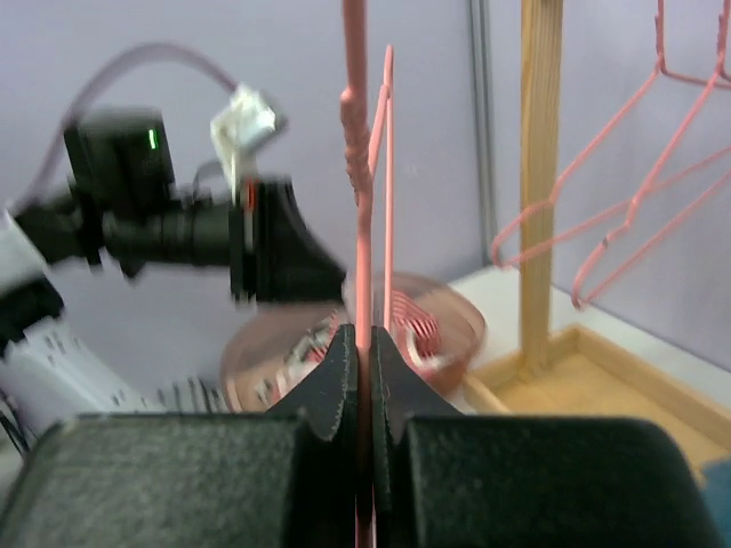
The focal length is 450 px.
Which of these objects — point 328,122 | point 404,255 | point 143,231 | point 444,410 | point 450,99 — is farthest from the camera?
point 404,255

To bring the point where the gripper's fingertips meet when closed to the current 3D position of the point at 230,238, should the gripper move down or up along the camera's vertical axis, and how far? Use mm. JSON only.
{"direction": "up", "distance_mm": 50}

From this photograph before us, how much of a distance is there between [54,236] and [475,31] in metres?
0.821

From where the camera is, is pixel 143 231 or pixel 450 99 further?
pixel 450 99

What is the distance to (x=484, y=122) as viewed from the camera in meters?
0.950

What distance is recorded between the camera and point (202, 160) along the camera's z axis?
0.739m

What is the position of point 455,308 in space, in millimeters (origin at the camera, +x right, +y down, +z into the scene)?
(151, 53, 796)

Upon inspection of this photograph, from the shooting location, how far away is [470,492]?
0.031 m

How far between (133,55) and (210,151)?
169 millimetres

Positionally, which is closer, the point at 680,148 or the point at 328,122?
the point at 680,148

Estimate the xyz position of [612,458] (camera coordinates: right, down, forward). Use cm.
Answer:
(1.8, 1.3, 3.2)

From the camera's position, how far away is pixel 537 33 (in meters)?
0.486

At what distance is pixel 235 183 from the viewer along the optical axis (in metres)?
0.331

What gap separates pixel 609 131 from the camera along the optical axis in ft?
2.315

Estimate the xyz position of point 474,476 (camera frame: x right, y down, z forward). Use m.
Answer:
(0.007, 0.014, 0.031)

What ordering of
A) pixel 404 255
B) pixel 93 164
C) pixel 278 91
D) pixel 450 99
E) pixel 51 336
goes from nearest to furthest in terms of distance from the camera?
pixel 93 164, pixel 51 336, pixel 278 91, pixel 450 99, pixel 404 255

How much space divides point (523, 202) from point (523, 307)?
0.164 m

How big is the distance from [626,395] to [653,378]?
1.90 inches

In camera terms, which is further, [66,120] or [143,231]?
[66,120]

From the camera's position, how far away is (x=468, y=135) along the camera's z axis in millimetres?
966

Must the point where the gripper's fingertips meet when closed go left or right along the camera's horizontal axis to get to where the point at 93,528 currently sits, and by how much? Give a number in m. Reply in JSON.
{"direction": "left", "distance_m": 0.016}

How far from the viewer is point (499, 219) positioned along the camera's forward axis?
1047mm

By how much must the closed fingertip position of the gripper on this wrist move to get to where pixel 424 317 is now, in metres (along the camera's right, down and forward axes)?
(0.097, 0.049, 0.640)

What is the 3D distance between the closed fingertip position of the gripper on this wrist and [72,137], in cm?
30.3

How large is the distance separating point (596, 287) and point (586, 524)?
36.73 inches

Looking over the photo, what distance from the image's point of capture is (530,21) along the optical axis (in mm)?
481

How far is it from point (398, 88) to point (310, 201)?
10.79 inches
